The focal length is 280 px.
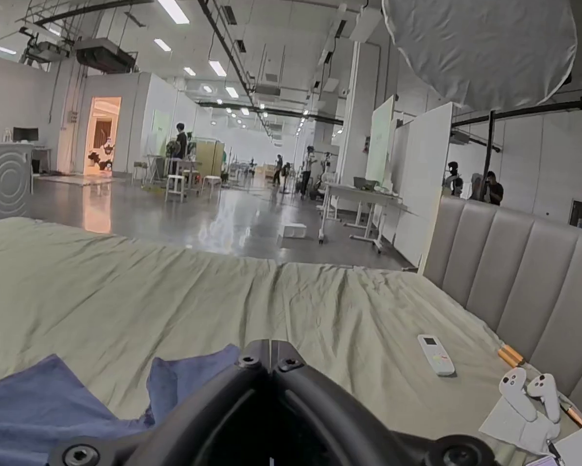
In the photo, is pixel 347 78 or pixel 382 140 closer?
pixel 382 140

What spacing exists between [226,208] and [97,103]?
546.2 cm

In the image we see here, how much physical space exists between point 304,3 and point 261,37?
1753mm

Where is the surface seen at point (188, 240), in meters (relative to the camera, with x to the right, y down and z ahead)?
(-1.080, 0.079, 2.793)

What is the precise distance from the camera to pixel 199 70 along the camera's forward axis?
6.714m

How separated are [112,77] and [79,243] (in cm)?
759.0

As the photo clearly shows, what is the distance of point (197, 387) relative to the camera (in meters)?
0.365

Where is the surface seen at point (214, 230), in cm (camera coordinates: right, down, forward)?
(-92.9, -2.5, 327.6)

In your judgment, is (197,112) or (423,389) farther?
(197,112)

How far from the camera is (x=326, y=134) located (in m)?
7.031

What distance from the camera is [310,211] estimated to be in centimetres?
555.2

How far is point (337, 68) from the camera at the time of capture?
21.039ft

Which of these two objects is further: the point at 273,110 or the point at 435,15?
the point at 273,110

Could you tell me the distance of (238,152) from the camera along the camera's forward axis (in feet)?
22.826

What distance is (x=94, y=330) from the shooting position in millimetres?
420

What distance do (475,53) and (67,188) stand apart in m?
6.271

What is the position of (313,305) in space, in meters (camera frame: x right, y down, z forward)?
(0.062, 0.194, 0.720)

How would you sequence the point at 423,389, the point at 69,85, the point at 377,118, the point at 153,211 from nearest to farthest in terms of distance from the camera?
the point at 423,389 < the point at 153,211 < the point at 377,118 < the point at 69,85

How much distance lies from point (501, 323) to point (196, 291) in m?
0.852

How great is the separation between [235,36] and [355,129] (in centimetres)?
438.7

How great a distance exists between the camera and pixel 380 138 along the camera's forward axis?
3.982 metres

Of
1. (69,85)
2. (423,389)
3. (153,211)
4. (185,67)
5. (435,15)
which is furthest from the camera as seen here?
(185,67)

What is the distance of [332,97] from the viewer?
274.87 inches
